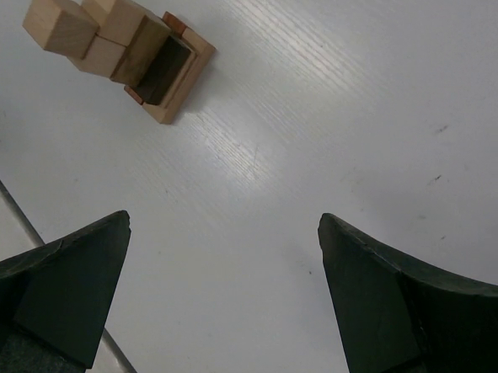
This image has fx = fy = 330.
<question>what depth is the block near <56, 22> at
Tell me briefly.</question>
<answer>Roughly 21 cm from the viewpoint.</answer>
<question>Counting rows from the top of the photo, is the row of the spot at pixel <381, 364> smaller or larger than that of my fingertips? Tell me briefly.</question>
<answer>The row number is larger for the spot at pixel <381, 364>.</answer>
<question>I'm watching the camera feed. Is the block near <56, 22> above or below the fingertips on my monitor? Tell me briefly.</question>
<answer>The block near <56, 22> appears above the fingertips in the shot.</answer>
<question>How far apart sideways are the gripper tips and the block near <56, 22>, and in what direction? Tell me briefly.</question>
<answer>Probably 11 cm to the left.</answer>
